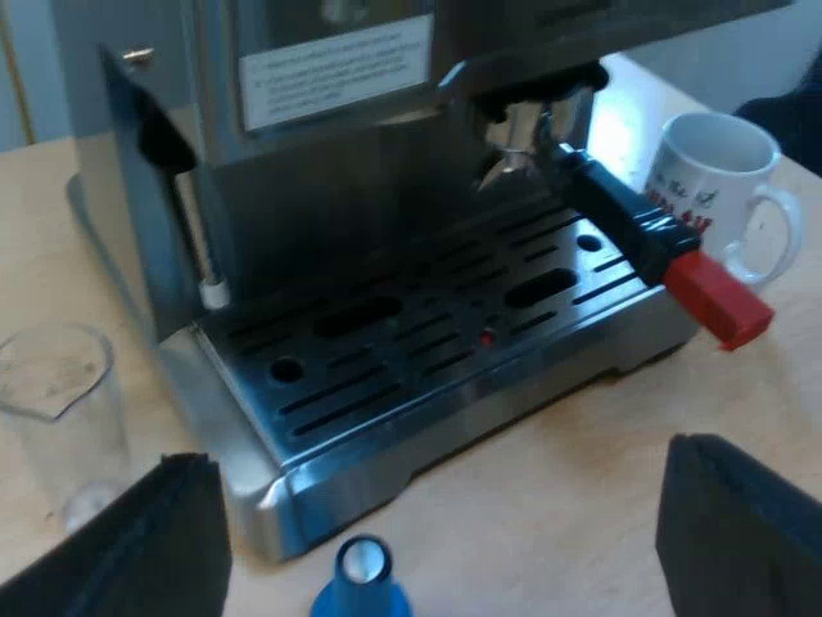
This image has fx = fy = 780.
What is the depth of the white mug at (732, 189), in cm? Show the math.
True size ≈ 12.7 cm
Endpoints: (666, 123), (796, 253)
Size in the image = √((796 − 666)² + (253 − 123)²) = 184 px
Distance = focal length × true size / size in the image = 780 × 12.7 / 184 = 53.8 cm
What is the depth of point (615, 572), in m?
0.41
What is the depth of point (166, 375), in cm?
42.1
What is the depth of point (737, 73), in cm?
135.9
